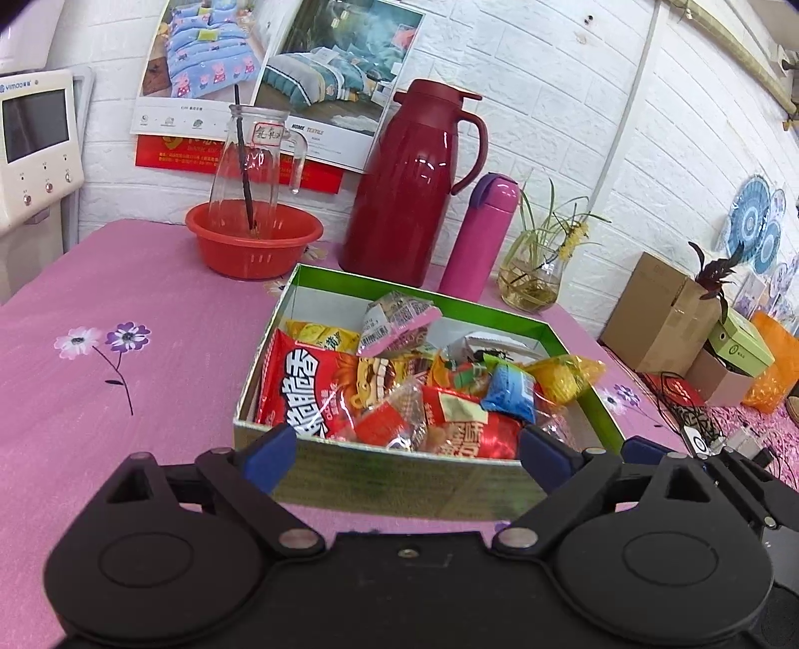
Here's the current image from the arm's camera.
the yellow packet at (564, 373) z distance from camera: 30.4 cm.
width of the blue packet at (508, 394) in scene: 3.5 cm.
